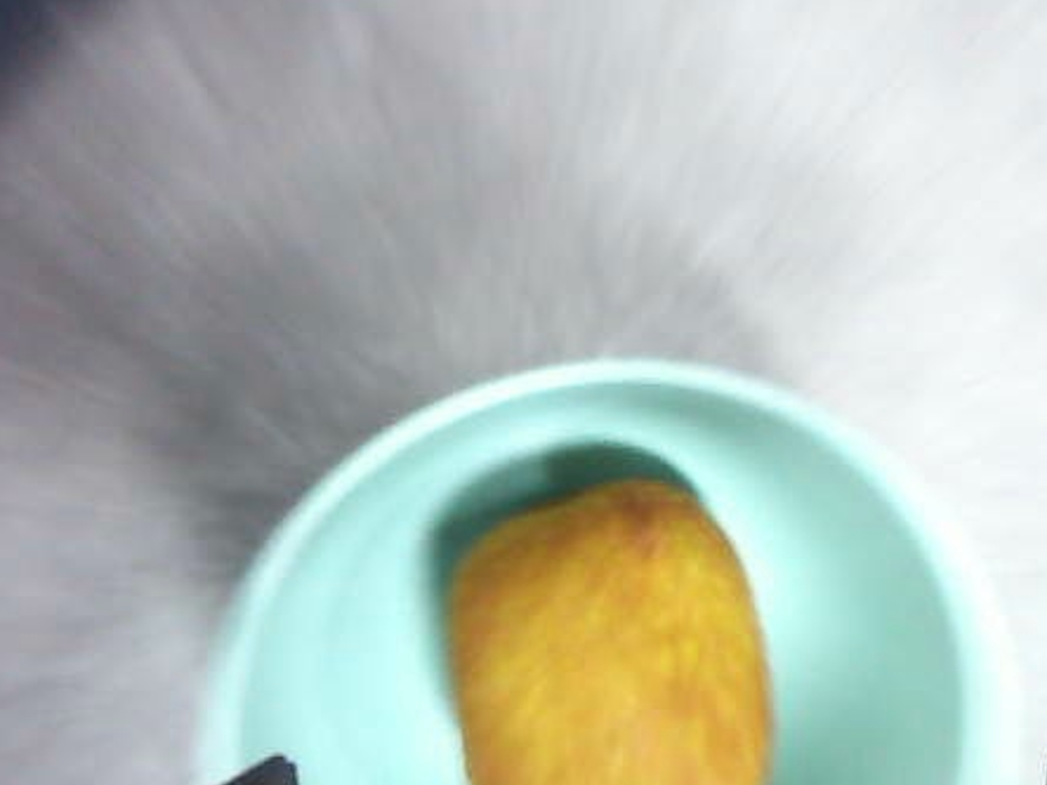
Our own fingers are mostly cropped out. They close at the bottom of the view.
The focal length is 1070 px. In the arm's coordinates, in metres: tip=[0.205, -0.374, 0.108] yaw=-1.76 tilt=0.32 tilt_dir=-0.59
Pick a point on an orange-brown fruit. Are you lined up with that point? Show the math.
Orange-brown fruit: pixel (611, 675)
Spot straight below the gripper: (646, 691)
Error right in the image ≈ -0.006 m
Error up in the image ≈ 0.003 m
Image right, in the arm's axes = (cos(yaw), sin(yaw)) = (cos(-1.76), sin(-1.76)) = (-0.188, -0.982)
Image up, in the arm's axes = (-sin(yaw), cos(yaw)) = (0.982, -0.188)
Move = error right * image right + error up * image up = -0.006 * (-0.188, -0.982) + 0.003 * (0.982, -0.188) = (0.004, 0.005) m
New position = tip + move = (0.205, -0.374) + (0.004, 0.005) = (0.209, -0.369) m
Distance to move = sqrt(0.004^2 + 0.005^2) = 0.006 m
Lined up (within 0.02 m)? 0.006 < 0.02, so yes
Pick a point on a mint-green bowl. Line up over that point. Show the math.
Mint-green bowl: pixel (897, 661)
Spot straight below the gripper: (646, 691)
Error right in the image ≈ 0.045 m
Error up in the image ≈ 0.001 m
Image right, in the arm's axes = (cos(yaw), sin(yaw)) = (cos(-1.76), sin(-1.76)) = (-0.188, -0.982)
Image up, in the arm's axes = (-sin(yaw), cos(yaw)) = (0.982, -0.188)
Move = error right * image right + error up * image up = 0.045 * (-0.188, -0.982) + 0.001 * (0.982, -0.188) = (-0.007, -0.044) m
New position = tip + move = (0.205, -0.374) + (-0.007, -0.044) = (0.198, -0.418) m
Distance to move = sqrt((-0.007)^2 + (-0.044)^2) = 0.045 m
Lined up to begin with (within 0.02 m)? 0.045 >= 0.02, so no
